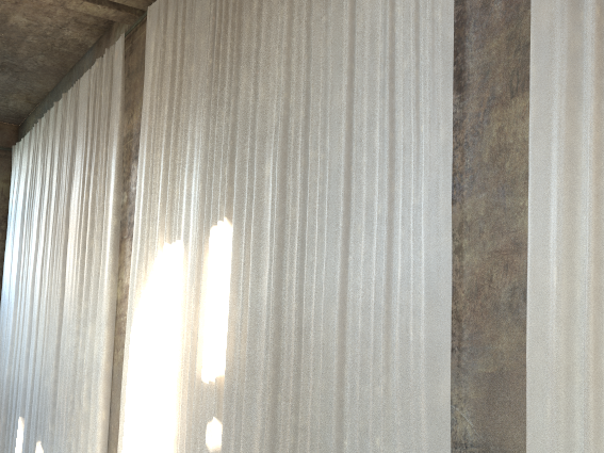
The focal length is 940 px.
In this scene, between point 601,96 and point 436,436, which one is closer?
point 601,96

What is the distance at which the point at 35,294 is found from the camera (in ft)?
63.6

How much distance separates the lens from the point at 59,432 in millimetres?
16798

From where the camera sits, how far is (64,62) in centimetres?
1969

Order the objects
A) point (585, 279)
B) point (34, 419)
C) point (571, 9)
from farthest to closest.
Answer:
1. point (34, 419)
2. point (571, 9)
3. point (585, 279)

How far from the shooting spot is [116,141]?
16.2 metres

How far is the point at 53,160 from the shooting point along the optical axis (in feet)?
64.3

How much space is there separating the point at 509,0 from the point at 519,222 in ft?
6.41

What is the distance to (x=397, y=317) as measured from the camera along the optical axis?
846 cm

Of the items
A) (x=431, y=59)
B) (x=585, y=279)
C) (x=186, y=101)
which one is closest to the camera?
(x=585, y=279)

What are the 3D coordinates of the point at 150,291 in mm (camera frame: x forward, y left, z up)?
(13840, 2251, -969)

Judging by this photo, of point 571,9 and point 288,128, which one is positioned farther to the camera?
point 288,128

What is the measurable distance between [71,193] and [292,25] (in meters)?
8.27

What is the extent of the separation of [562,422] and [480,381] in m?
1.14

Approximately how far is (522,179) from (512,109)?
25.0 inches

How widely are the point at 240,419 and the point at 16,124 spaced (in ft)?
49.1

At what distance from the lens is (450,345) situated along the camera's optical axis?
310 inches

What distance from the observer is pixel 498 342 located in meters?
7.57

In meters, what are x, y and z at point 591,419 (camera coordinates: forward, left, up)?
(6.33, -1.97, -1.31)

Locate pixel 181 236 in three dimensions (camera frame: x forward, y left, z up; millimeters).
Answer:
(13133, 1691, -140)

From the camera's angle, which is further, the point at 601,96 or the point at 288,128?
the point at 288,128

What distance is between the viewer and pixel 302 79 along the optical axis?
10.8 meters

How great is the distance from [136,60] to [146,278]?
4349mm
